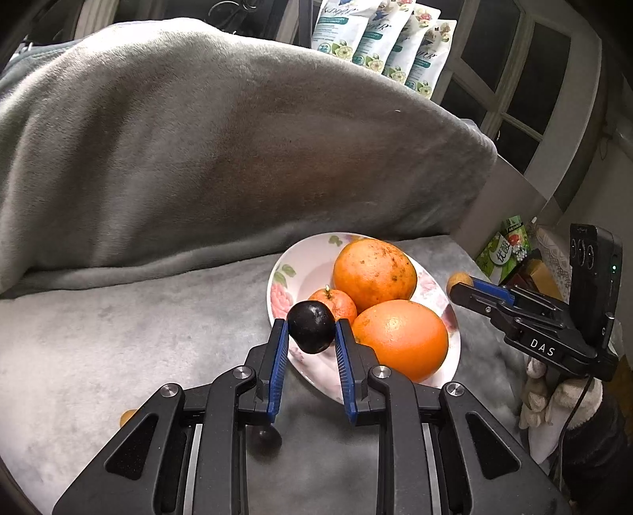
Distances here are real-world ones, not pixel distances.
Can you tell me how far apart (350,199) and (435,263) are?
0.163 meters

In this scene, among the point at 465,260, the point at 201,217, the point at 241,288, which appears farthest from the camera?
the point at 465,260

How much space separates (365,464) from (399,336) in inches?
3.80

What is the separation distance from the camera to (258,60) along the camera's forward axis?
11.2 cm

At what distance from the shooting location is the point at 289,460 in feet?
0.383

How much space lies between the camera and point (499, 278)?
0.578 m

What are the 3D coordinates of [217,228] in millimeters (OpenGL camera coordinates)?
(-82, 30, -199)

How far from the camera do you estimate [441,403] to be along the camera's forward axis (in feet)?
0.200

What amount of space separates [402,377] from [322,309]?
54mm

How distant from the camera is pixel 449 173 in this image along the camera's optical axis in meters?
0.278

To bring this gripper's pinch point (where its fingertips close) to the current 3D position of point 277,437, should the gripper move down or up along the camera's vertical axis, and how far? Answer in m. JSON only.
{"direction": "down", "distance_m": 0.069}

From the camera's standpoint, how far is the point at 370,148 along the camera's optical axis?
0.670ft

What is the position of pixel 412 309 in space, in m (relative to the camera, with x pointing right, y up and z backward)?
(0.066, -0.030, -0.147)

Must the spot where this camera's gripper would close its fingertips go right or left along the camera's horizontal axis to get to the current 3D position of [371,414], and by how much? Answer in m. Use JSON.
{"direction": "right", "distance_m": 0.019}

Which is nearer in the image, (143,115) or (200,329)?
(143,115)

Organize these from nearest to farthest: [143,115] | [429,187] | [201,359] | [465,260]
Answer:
[143,115]
[201,359]
[429,187]
[465,260]

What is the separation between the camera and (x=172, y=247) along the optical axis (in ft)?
0.628

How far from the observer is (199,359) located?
15.0cm

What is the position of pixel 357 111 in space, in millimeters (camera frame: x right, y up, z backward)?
(38, 125, -172)

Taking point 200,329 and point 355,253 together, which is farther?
point 355,253

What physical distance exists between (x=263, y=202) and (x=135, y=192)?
10.8 cm

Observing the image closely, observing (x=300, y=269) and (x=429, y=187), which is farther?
(x=429, y=187)

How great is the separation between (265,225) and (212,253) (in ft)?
0.186

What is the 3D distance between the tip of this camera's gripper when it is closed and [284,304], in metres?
0.052

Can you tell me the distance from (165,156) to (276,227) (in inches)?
5.12

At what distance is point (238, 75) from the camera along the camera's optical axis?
11.2cm

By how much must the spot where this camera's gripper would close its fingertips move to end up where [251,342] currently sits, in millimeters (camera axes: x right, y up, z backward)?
(-45, -25, -41)
